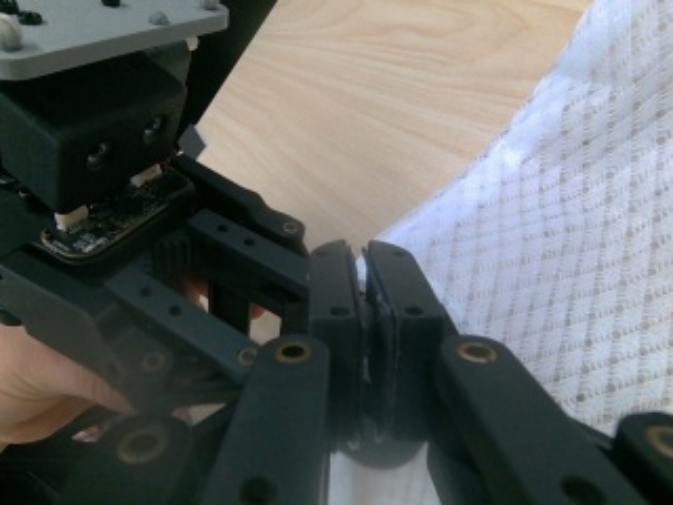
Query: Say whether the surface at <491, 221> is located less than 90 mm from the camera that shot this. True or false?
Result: false
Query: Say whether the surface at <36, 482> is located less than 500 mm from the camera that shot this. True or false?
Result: false
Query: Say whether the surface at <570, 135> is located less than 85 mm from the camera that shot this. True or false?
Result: false
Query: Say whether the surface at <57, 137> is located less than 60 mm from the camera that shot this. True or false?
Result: false
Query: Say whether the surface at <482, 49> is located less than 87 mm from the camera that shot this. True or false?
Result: false
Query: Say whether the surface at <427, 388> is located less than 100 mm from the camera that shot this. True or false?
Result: true
